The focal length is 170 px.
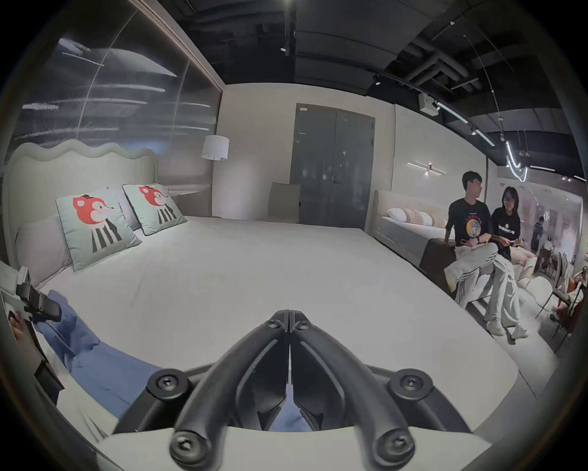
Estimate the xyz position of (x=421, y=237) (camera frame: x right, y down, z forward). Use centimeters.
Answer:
(145.2, 0.8, 164.5)

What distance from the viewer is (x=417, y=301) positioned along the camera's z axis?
451 mm

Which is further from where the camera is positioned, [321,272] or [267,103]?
[267,103]

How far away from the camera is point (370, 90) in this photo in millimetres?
2349

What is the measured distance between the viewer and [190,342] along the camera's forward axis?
0.265 metres

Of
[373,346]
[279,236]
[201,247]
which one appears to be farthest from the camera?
[279,236]

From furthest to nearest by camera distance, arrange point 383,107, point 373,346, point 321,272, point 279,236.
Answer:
1. point 383,107
2. point 279,236
3. point 321,272
4. point 373,346

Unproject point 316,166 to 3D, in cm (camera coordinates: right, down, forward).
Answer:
(37.6, -118.1, 276.2)

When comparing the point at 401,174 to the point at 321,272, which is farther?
the point at 401,174

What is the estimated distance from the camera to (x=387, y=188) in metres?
2.860

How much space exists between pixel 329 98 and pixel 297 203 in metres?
2.154

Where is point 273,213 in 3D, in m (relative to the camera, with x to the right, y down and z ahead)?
(-0.242, -0.278, 2.067)

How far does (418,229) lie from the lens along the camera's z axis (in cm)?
187.2

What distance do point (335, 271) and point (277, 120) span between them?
2.846 m

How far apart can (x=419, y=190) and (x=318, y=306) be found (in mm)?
3599

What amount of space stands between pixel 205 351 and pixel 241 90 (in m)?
3.599

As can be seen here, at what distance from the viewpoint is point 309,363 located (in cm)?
6.8

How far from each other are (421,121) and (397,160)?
1198 mm

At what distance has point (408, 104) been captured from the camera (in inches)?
93.65

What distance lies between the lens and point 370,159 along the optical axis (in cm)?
272.3

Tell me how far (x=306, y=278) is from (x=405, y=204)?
116.80 inches

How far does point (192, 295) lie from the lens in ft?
1.334

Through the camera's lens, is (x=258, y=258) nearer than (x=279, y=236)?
Yes
